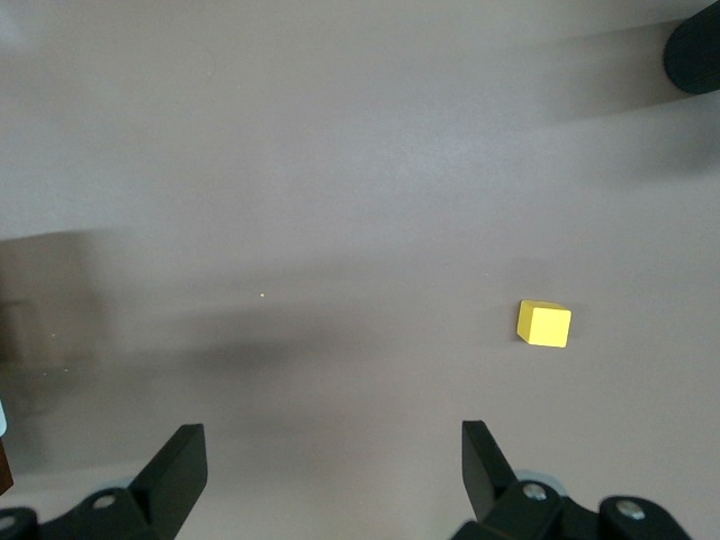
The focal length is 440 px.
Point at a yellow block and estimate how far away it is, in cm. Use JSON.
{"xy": [543, 321], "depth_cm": 55.8}
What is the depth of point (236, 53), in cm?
56.2
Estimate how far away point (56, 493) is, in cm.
66.4
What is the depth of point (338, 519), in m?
0.659
